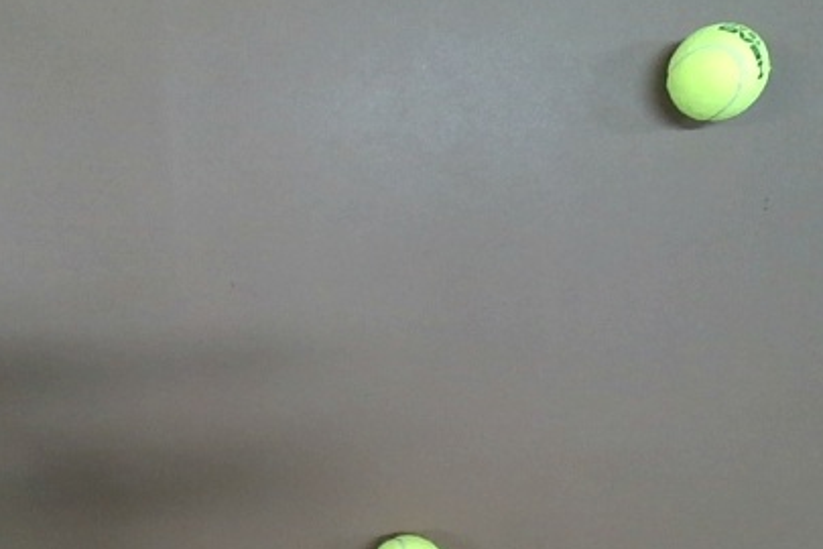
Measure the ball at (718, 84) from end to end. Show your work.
Real size ≈ 6.5 cm
Edge pixels: (718, 25), (718, 120)
Size in pixels = 120 − 25 = 95 px
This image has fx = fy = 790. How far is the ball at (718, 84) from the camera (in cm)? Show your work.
Depth = focal length × real size ÷ size in pixels = 790 × 6.5 ÷ 95 = 54.1 cm
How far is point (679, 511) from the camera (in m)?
0.68
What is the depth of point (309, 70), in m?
0.61
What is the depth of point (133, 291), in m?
0.65
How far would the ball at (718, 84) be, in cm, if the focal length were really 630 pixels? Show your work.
Depth = focal length × real size ÷ size in pixels = 630 × 6.5 ÷ 95 = 43.1 cm
